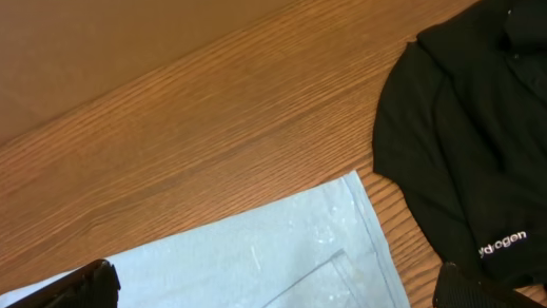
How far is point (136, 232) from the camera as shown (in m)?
0.372

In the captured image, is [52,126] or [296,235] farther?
[52,126]

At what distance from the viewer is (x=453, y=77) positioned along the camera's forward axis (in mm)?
396

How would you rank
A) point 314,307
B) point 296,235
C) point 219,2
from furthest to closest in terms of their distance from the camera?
point 219,2, point 296,235, point 314,307

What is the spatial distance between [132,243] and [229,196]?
11.5cm

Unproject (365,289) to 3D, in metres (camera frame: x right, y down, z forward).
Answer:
(0.087, 0.128, 0.321)

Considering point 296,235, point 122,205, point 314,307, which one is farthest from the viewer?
point 122,205

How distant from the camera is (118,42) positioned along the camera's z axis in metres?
0.413

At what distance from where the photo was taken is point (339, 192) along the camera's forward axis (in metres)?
0.365

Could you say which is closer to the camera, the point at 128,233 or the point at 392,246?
the point at 392,246

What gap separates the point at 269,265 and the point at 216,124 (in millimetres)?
179

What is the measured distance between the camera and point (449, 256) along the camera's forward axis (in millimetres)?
321

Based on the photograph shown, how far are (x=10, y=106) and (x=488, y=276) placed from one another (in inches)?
21.54

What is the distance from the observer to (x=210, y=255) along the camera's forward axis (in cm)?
35.2

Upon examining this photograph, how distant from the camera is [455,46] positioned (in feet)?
1.347

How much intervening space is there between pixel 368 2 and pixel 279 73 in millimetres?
171

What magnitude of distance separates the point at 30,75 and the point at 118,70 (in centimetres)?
9.6

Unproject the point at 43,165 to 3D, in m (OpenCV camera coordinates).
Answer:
(-0.285, 0.014, 0.423)

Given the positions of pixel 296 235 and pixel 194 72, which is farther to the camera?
pixel 194 72

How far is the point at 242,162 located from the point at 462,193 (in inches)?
9.09

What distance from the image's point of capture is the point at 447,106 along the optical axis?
383mm

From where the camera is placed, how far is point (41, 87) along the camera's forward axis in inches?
16.11

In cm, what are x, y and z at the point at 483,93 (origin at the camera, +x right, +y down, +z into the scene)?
(23.3, -6.7, 37.5)
